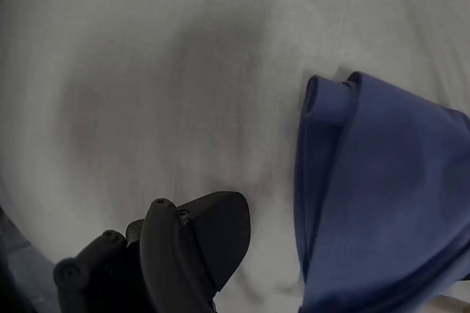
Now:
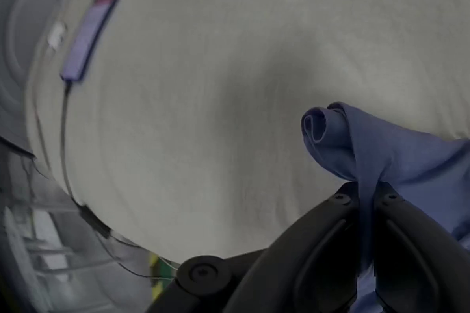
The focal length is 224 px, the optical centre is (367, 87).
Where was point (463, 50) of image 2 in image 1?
[463, 13]
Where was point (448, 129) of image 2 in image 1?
[454, 101]
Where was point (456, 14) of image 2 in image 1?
out of view
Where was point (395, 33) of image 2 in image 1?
out of view
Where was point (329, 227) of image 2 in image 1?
on the gripper
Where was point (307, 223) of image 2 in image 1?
on the gripper
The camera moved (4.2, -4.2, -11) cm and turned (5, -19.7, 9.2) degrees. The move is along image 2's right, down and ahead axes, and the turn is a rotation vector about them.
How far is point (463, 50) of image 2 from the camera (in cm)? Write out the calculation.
Same point in image 1: (463, 13)
Lens distortion: too large to triangulate
Depth by eye ≈ 32.5 cm
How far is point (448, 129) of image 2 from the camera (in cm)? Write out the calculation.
Same point in image 1: (454, 101)
Lens distortion: too large to triangulate
Depth by eye ≈ 26.6 cm
